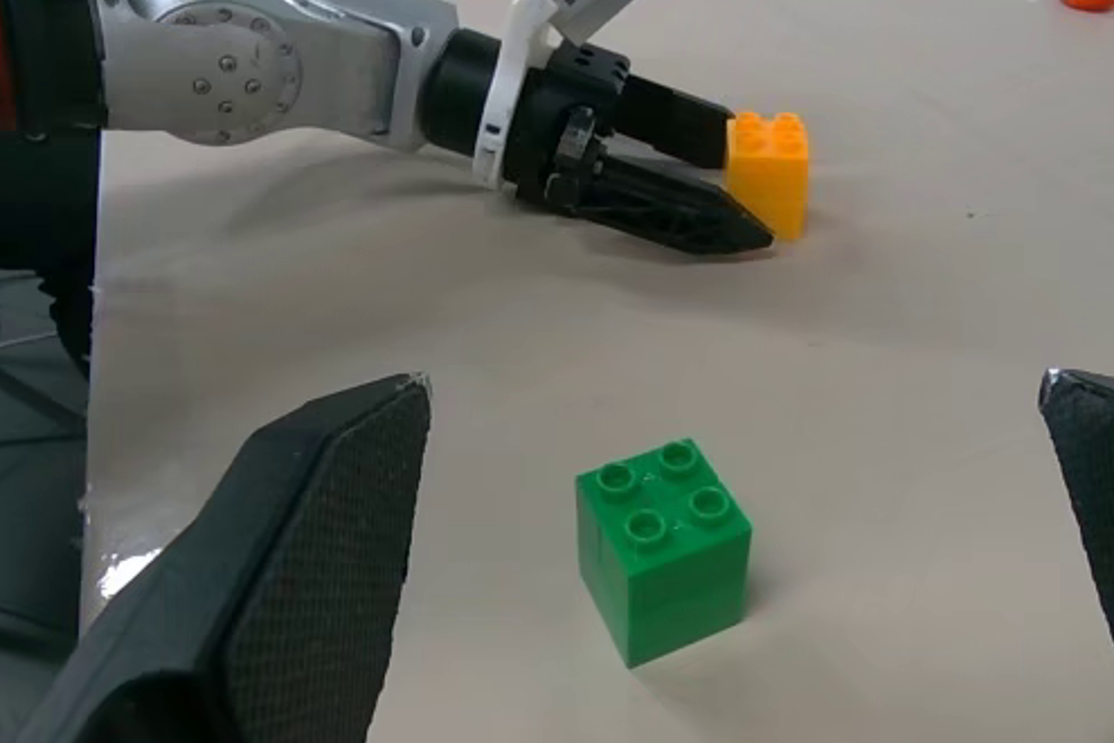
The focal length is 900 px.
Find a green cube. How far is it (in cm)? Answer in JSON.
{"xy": [667, 534], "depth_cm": 19.1}
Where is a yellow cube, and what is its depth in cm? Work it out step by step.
Pixel: (766, 169)
Opposite edges: (766, 120), (766, 226)
Apparent size = 226 − 120 = 106 px
True size ≈ 4.1 cm
Distance = focal length × true size / apparent size = 900 × 4.1 / 106 = 34.8 cm
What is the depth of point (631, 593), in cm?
19.0
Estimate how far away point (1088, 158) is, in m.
0.42
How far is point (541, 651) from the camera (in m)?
0.21
